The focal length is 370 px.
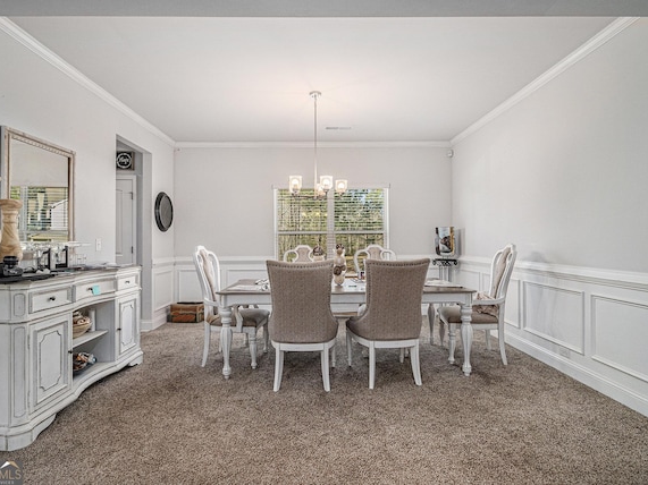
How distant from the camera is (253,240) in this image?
5826 millimetres

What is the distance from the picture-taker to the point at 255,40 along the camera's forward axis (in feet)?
9.23

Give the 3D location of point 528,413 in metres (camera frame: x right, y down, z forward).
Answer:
(1.36, 1.14, 2.55)

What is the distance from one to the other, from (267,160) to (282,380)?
367 centimetres

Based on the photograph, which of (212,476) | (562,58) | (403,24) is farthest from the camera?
(562,58)

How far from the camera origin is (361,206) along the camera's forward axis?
5.95 m

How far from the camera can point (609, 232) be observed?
113 inches

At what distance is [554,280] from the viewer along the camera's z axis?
11.5ft

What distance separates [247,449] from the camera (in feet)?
6.85

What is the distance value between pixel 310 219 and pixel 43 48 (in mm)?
3793

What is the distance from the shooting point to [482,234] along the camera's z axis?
495cm

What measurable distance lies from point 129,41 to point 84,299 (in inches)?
77.7

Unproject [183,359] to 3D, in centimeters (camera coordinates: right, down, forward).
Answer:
(-140, 116, 368)

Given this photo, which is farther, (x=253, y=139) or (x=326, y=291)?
(x=253, y=139)

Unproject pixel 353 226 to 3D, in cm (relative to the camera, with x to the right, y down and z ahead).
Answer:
(46, -26, 595)

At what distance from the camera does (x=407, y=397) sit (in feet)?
9.16

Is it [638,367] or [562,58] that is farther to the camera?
[562,58]

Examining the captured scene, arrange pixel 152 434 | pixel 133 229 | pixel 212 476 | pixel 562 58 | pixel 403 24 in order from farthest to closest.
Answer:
pixel 133 229 > pixel 562 58 > pixel 403 24 > pixel 152 434 > pixel 212 476

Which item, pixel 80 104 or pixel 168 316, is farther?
pixel 168 316

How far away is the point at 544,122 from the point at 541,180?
55 centimetres

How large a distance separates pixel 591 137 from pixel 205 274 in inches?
136

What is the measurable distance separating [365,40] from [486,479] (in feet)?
9.51

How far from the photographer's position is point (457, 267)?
224 inches
